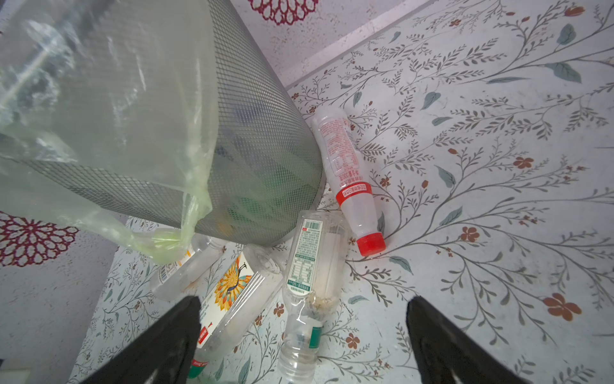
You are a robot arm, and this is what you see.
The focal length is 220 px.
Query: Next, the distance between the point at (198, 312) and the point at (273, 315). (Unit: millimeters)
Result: Roughly 228 millimeters.
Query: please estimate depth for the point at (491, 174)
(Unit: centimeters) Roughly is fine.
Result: Roughly 23 centimeters.
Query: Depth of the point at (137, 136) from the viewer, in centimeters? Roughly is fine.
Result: Roughly 13 centimeters.
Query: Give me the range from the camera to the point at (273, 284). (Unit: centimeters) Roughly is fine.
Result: Roughly 28 centimeters.
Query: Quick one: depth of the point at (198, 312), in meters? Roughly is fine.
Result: Roughly 0.09 meters.
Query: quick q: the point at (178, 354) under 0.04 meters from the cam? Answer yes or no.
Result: No.
